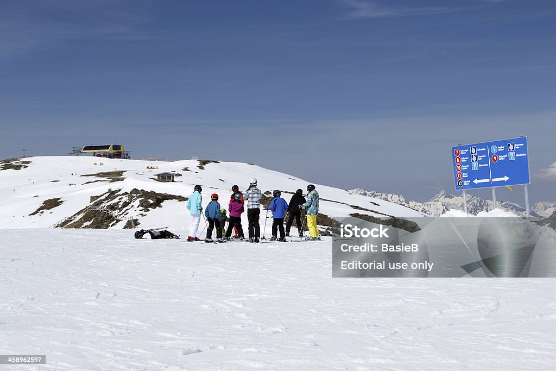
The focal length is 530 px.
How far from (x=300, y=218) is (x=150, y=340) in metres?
15.4

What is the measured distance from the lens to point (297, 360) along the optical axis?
5.43 m

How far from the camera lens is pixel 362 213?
52969 mm

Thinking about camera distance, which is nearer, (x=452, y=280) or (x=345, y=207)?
(x=452, y=280)

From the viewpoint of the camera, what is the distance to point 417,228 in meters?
21.2

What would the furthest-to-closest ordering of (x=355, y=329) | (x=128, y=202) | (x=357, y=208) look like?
(x=357, y=208) > (x=128, y=202) > (x=355, y=329)

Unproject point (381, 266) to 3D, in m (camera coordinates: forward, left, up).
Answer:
(11.35, -2.23, -1.75)

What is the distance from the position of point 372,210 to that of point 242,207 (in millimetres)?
45529

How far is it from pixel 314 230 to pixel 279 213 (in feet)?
4.63

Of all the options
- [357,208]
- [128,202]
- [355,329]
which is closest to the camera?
[355,329]

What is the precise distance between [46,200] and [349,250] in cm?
5322

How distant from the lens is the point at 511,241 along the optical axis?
12883mm

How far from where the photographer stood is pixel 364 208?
6284 cm

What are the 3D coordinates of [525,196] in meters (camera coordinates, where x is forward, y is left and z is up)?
(17.77, -8.37, -0.37)

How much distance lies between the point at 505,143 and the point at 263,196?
102 feet

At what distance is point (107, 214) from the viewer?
45.2m

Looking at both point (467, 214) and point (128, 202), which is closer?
point (467, 214)

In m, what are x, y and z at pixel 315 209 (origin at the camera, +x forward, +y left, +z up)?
(18.16, -1.30, -0.84)

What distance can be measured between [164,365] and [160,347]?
634mm

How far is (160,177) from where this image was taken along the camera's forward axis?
236 ft

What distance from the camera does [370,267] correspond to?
11.4 metres

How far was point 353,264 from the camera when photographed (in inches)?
460
